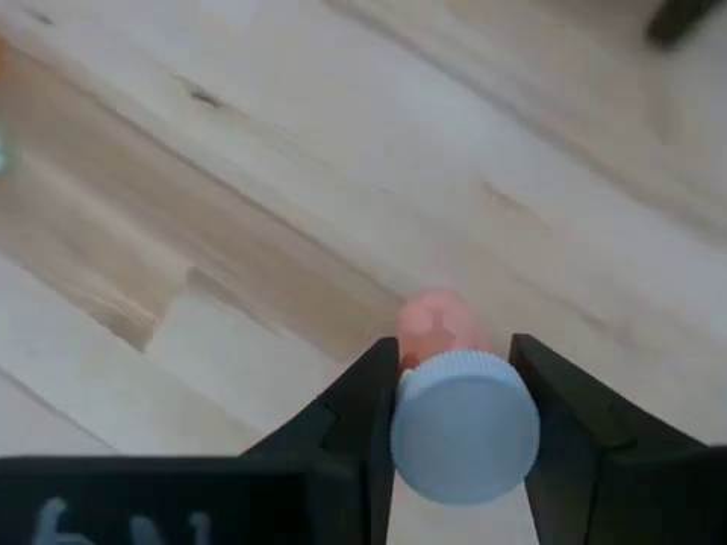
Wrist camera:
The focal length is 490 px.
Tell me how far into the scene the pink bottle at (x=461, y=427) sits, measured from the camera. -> Its depth is about 0.079 m.
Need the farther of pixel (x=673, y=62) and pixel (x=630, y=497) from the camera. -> Pixel (x=673, y=62) is further away.
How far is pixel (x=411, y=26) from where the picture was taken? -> 0.177 m from the camera.
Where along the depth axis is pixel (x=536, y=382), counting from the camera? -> The camera is 0.081 m from pixel (x=536, y=382).
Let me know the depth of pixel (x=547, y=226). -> Roughly 0.169 m from the viewpoint.
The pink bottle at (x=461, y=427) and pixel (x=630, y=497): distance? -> It's about 0.029 m.
